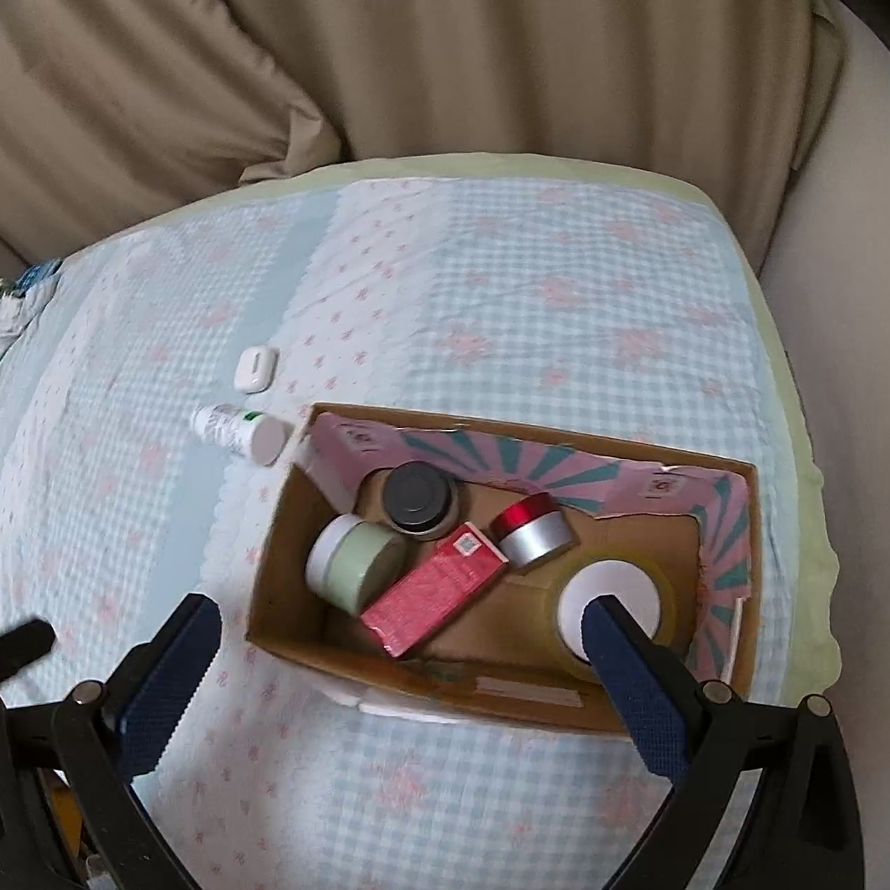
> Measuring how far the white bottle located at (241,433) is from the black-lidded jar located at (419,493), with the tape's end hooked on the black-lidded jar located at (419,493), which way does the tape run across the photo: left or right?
Left.
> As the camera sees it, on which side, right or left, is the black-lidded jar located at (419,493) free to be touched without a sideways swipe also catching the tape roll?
Left.
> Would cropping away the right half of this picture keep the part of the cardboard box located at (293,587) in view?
Yes.
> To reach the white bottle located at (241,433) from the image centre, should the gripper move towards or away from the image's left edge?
Towards.
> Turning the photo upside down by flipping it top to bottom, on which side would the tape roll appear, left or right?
Right.
